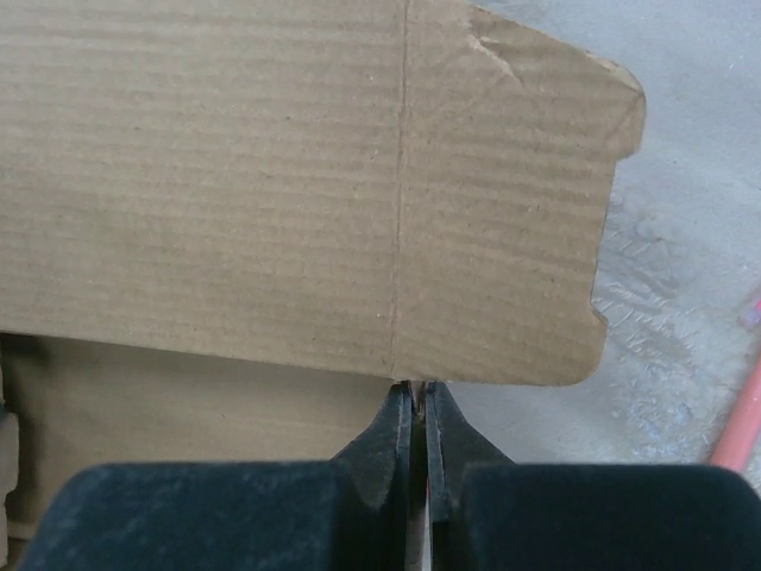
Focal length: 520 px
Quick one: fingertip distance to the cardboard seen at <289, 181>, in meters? 0.069
